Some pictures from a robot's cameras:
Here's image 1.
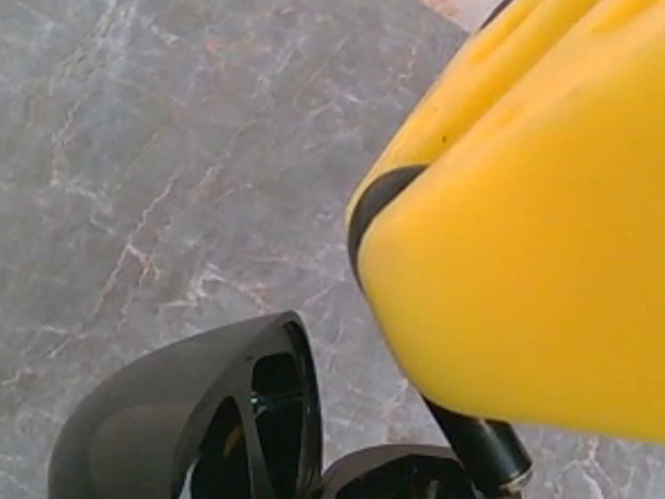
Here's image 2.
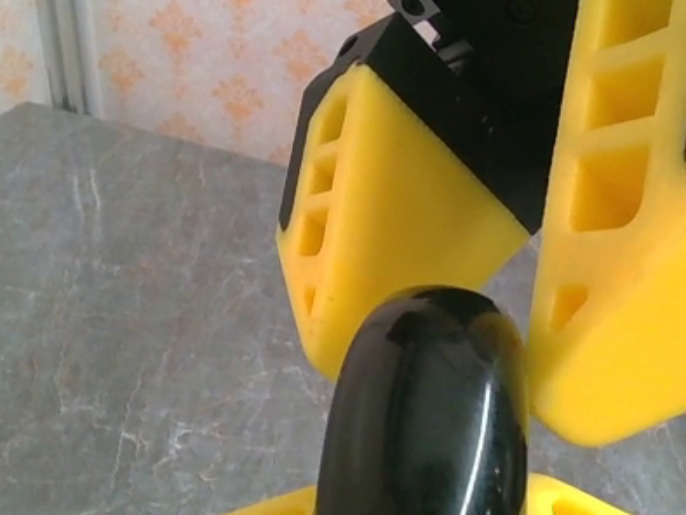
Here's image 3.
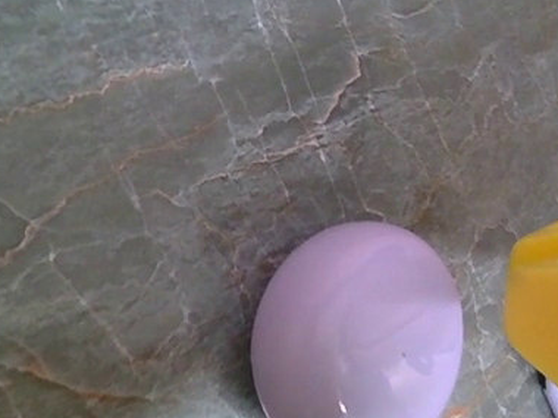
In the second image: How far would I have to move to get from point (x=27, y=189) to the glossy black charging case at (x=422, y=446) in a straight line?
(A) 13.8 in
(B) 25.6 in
B
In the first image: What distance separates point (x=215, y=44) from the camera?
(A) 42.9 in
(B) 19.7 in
B
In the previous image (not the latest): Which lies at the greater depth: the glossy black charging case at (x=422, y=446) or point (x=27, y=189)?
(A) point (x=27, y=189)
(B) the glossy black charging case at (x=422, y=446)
A
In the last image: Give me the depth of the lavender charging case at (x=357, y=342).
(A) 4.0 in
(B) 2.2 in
A
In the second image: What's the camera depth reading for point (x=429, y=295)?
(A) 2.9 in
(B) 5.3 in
A
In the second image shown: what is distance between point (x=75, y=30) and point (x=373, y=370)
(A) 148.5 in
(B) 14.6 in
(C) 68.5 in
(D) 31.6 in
D
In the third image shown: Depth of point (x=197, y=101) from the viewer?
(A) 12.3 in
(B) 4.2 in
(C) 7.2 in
B
